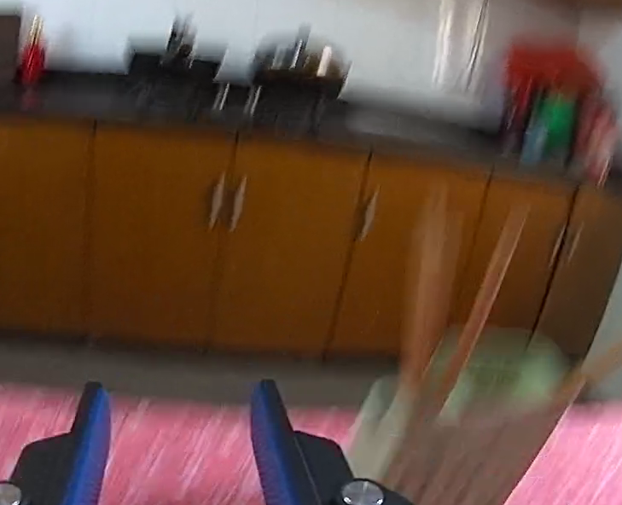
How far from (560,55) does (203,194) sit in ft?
5.18

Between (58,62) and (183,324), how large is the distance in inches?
40.96

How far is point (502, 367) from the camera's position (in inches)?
13.24

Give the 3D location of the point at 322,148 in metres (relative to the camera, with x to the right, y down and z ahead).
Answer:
(0.035, -0.276, 1.384)

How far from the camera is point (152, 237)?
53.78 inches

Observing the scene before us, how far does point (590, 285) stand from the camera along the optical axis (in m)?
1.77

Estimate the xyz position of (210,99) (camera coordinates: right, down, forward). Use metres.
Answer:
(-0.282, -0.452, 1.476)

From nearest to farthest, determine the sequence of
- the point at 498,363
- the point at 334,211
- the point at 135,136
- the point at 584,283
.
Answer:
the point at 498,363, the point at 135,136, the point at 334,211, the point at 584,283

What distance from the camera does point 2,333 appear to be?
4.649 ft

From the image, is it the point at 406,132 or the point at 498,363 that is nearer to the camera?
the point at 498,363

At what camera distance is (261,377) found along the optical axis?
5.104 ft

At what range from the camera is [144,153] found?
1280 mm

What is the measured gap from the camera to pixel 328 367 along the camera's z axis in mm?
1674

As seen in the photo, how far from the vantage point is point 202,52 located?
1421 mm

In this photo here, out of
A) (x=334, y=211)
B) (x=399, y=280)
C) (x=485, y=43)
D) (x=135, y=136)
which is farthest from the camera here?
(x=485, y=43)

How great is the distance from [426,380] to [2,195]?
1.32 m

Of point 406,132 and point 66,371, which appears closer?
point 66,371

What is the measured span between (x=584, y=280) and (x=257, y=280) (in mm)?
1213

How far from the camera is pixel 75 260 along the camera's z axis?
133.8 centimetres

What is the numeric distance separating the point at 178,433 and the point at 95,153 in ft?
3.44

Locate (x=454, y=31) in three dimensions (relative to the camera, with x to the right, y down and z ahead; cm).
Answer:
(61.3, -86.5, 192.7)

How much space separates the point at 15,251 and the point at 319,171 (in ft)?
2.86

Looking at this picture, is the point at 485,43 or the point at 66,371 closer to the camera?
the point at 66,371
